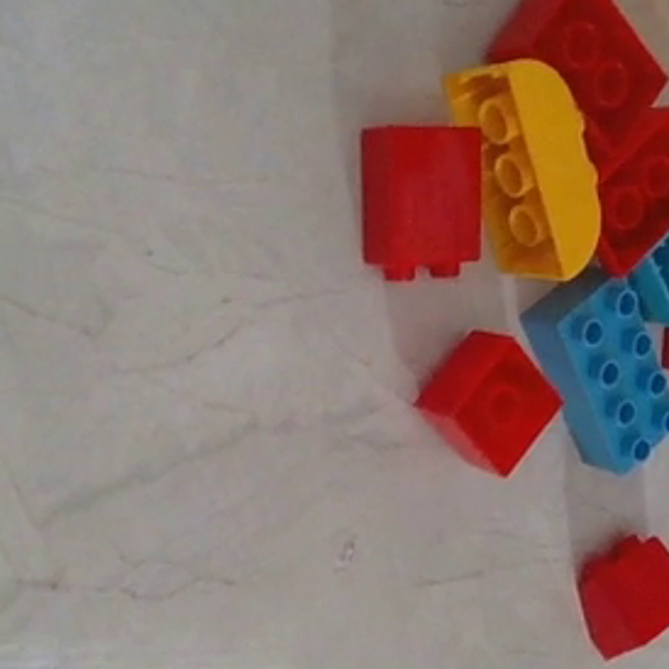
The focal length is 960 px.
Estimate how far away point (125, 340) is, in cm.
25.1
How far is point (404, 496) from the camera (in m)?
0.306
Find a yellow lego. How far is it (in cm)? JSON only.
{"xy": [540, 179], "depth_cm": 26.9}
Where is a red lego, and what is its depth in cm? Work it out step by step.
Position in the image: (487, 399)
Edge pixels: (446, 356), (533, 442)
Apparent size = √((533 − 446)² + (442 − 356)²) = 122 px
Physical size ≈ 3.8 cm
Depth = focal length × physical size ÷ apparent size = 960 × 3.8 ÷ 122 = 29.9 cm
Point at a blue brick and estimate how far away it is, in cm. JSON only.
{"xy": [594, 350], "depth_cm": 30.8}
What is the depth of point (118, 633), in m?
0.267
